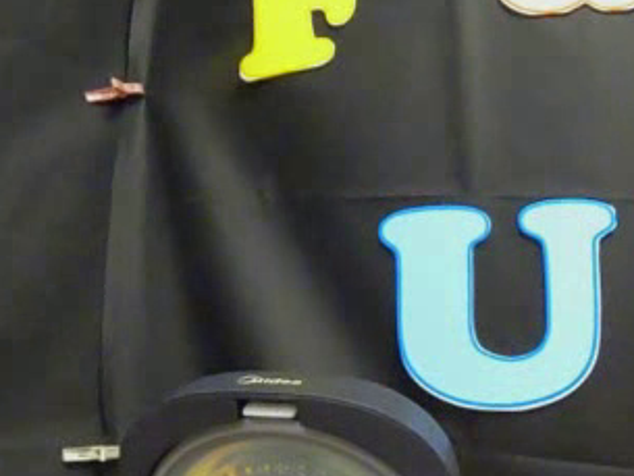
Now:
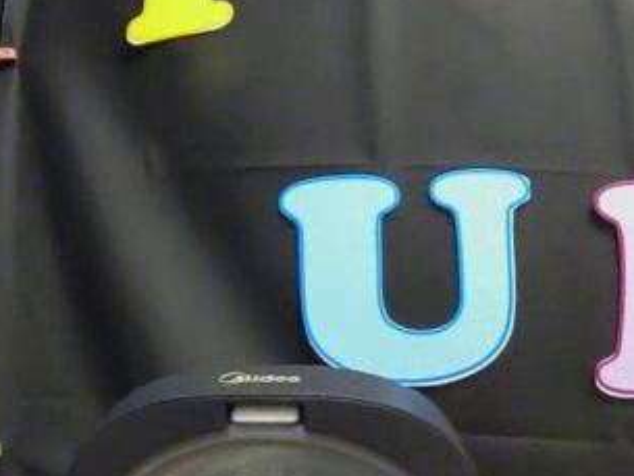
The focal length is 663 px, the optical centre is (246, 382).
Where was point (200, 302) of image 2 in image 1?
[306, 324]
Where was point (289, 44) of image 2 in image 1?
[387, 77]
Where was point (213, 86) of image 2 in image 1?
[318, 119]
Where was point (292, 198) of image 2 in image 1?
[390, 227]
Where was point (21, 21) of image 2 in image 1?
[145, 57]
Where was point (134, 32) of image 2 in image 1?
[246, 69]
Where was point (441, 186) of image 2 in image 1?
[530, 215]
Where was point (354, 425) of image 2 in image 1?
[344, 423]
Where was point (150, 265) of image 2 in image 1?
[262, 287]
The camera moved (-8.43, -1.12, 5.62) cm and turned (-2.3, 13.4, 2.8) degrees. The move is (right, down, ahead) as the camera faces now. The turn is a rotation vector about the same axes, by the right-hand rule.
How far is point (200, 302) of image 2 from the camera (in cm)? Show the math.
Same point in image 1: (306, 324)
Lens distortion: too large to triangulate
Depth ~ 93.7 cm
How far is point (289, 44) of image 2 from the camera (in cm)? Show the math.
Same point in image 1: (387, 77)
Lens distortion: too large to triangulate
Depth ~ 83.9 cm
